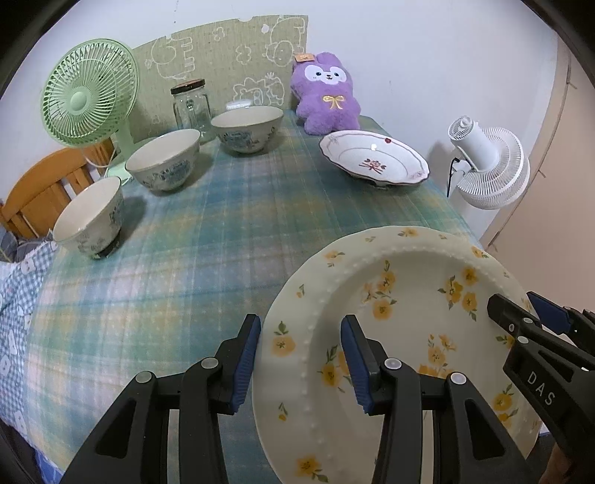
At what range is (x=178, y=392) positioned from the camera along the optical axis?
6.4 cm

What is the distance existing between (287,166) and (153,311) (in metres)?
0.275

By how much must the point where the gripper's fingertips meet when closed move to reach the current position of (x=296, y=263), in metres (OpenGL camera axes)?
(-0.003, 0.032, -0.096)

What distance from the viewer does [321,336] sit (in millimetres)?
115

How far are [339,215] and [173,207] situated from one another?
8.98 inches

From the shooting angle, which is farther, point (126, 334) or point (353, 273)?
point (126, 334)

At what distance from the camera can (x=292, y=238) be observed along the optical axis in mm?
246

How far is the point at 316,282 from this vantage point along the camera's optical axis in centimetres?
12.9

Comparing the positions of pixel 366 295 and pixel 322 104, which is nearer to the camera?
pixel 366 295

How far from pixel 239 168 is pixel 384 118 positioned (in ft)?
1.534

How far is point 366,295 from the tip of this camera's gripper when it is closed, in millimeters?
46

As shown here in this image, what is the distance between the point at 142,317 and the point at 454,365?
0.903ft

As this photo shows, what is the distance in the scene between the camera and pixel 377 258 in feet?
0.463

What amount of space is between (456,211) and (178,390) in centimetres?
38.0

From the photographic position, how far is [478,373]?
0.360 ft

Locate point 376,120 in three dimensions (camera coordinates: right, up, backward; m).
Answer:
(0.216, 0.396, -0.535)

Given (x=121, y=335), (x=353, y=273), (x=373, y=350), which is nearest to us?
(x=373, y=350)

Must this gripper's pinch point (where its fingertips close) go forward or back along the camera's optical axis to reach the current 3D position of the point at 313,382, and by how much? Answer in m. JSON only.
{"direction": "back", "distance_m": 0.032}

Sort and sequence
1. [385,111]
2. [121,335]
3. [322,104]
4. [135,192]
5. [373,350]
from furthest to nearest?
[385,111], [322,104], [135,192], [121,335], [373,350]

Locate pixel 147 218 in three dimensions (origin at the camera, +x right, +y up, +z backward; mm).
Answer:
(-219, 60, -271)

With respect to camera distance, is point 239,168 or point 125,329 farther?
point 239,168

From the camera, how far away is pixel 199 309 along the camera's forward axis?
195mm

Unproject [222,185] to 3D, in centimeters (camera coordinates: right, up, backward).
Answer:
(-11.3, 10.8, -30.6)

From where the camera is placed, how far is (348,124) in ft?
1.304

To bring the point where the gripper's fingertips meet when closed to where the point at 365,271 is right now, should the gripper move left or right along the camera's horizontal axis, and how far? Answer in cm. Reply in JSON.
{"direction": "right", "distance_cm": 4.1}

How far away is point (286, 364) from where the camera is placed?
9.9 centimetres

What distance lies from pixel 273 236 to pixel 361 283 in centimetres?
13.4
